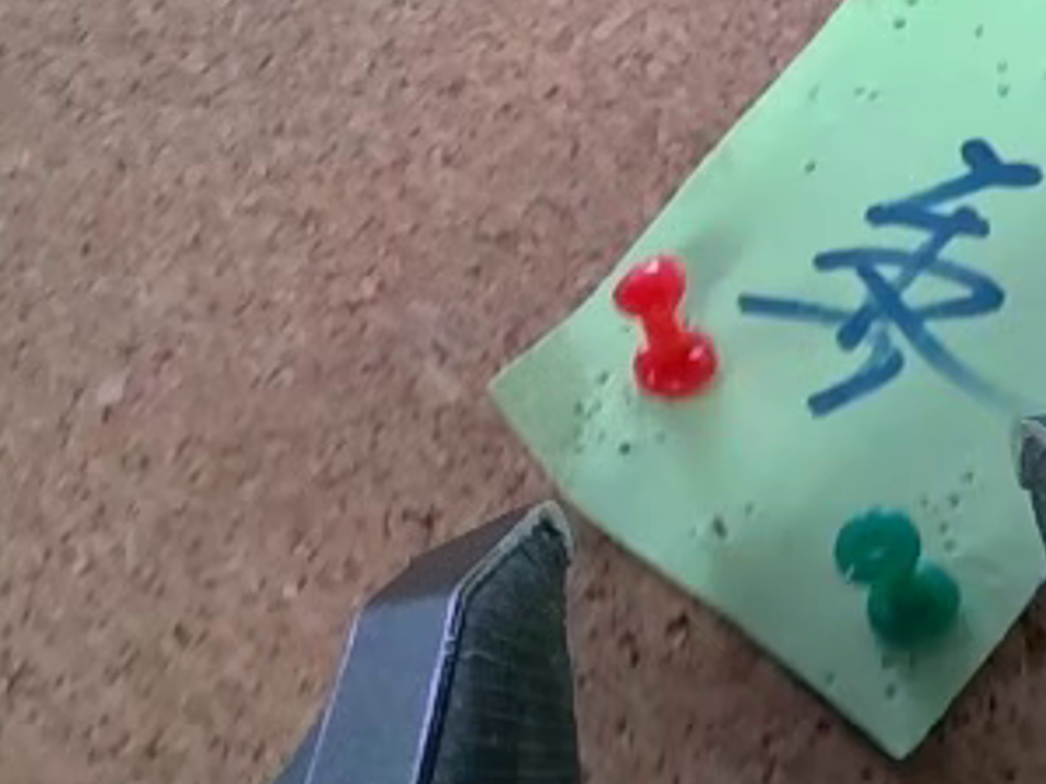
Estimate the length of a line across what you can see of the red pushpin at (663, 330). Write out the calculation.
True span: about 1.3 cm
Edge pixels: (641, 263), (685, 396)
Span in the image = sqrt((685 - 641)^2 + (396 - 263)^2) = 140 px
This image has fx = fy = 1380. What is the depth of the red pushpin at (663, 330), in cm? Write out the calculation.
Distance = focal length * true span / span in the image = 1380 * 1.3 / 140 = 12.8 cm
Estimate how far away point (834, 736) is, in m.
0.118
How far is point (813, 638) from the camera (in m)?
0.121
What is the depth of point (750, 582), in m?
0.124
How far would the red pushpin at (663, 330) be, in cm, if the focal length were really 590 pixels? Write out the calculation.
Distance = focal length * true span / span in the image = 590 * 1.3 / 140 = 5.5 cm
